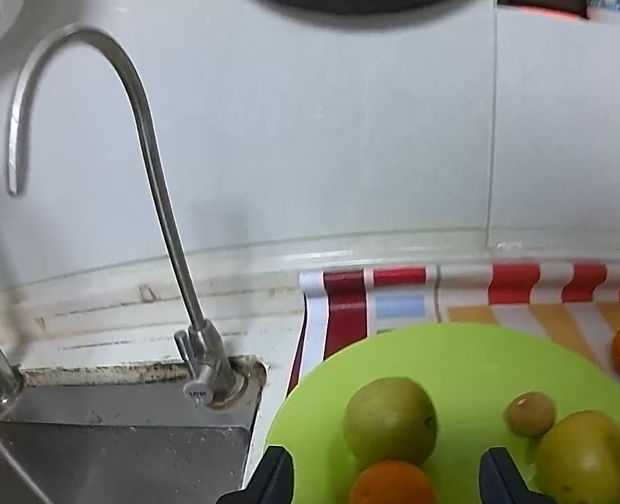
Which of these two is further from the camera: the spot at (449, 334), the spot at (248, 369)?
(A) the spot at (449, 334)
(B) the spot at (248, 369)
(B)

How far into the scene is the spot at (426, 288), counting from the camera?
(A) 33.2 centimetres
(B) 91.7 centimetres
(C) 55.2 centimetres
(A)

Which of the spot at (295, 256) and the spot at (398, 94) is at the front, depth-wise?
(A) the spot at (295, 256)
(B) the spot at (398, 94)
(B)

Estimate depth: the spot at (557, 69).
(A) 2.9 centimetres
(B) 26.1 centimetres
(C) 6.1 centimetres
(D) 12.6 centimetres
(B)

